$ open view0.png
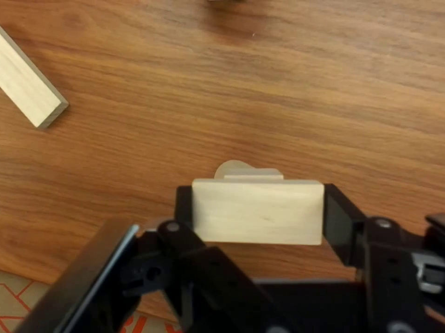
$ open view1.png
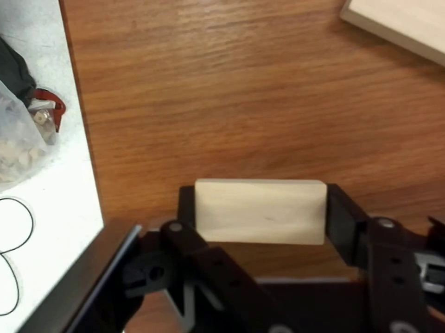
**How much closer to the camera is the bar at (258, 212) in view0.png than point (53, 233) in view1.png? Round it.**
83 cm

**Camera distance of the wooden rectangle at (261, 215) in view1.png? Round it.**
16 cm

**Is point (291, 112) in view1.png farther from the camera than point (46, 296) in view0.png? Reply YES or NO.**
YES

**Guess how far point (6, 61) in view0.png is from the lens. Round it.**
26 cm

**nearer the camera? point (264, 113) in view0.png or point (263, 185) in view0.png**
point (263, 185) in view0.png

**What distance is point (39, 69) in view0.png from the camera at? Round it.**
28 cm

